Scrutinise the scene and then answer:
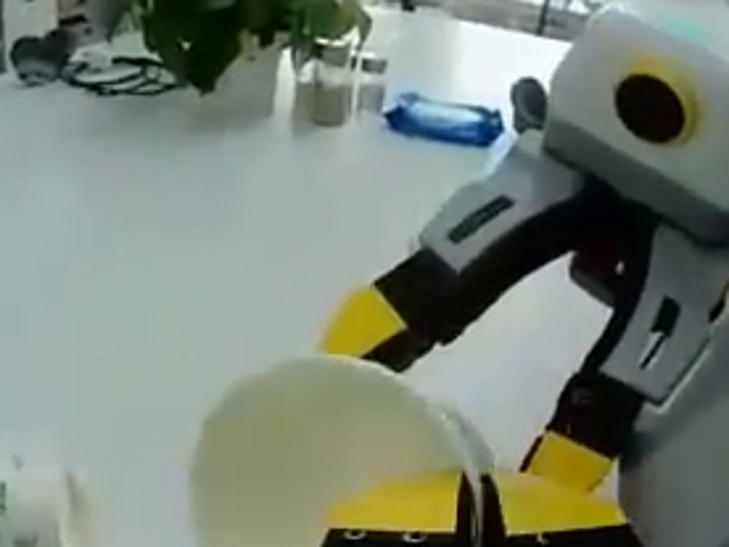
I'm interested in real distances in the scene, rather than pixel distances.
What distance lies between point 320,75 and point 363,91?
9.1cm

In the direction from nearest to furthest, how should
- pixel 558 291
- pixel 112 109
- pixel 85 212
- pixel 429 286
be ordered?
pixel 429 286
pixel 558 291
pixel 85 212
pixel 112 109

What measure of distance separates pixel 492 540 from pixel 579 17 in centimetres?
348.0

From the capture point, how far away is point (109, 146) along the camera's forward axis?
2.337 ft

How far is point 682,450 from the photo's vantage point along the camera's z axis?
12.97 inches

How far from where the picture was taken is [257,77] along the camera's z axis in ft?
2.676

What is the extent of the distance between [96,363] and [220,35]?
0.514m

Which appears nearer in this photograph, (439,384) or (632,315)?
(632,315)

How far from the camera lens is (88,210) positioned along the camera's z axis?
567 millimetres

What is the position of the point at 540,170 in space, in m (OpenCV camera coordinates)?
(0.062, -0.036, 0.189)

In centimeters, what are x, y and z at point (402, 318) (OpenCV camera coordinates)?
(1.2, 1.4, 17.2)

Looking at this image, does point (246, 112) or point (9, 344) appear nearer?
point (9, 344)

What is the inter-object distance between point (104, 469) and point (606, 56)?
350 millimetres

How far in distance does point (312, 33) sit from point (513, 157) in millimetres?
643

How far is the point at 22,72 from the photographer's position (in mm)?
898

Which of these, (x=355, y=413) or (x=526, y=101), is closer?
(x=355, y=413)

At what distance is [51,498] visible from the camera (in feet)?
0.759

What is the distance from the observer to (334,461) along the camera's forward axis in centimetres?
12.7

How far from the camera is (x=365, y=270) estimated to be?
52.3 cm

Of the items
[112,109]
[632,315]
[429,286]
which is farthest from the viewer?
[112,109]

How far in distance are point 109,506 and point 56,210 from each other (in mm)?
384

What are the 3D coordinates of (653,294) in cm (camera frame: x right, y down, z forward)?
(8.8, 0.8, 15.6)

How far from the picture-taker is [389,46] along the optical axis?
1373 mm
